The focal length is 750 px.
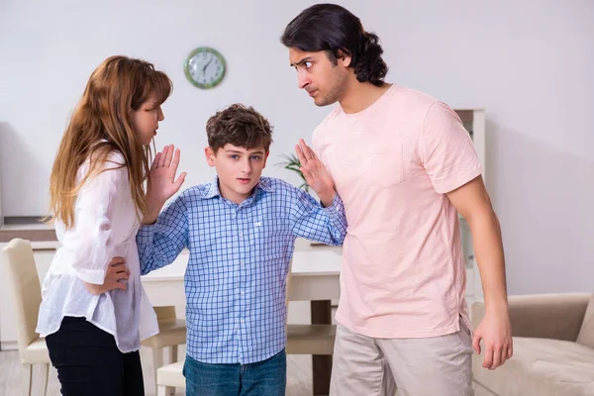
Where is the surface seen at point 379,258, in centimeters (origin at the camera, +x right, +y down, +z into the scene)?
(19, 14, 172)

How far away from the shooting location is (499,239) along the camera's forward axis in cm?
164

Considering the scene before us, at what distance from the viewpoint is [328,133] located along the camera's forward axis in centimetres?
185

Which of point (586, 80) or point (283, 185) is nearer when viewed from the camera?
point (283, 185)

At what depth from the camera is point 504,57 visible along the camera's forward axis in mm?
5617

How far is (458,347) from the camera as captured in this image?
167cm

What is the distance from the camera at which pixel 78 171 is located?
5.40 ft

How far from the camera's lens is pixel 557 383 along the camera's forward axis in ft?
8.87

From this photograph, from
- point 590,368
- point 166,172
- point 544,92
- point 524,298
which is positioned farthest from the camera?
point 544,92

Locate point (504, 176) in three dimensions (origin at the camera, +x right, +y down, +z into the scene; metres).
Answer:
(1.55, -0.16, 5.65)

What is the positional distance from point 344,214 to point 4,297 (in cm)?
345

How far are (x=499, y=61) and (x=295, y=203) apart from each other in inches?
159

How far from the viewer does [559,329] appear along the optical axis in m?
3.38

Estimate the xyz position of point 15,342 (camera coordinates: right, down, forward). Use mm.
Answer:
(-1770, 905, 4734)

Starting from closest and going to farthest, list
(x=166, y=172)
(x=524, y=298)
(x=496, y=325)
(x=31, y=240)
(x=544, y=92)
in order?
(x=496, y=325), (x=166, y=172), (x=524, y=298), (x=31, y=240), (x=544, y=92)

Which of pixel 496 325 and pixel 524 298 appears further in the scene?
pixel 524 298

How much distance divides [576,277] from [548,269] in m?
0.23

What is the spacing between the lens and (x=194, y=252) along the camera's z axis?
76.8 inches

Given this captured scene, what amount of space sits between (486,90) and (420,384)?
4282 mm

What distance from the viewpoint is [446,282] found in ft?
5.52

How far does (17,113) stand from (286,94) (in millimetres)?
1843

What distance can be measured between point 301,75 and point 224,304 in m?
0.61
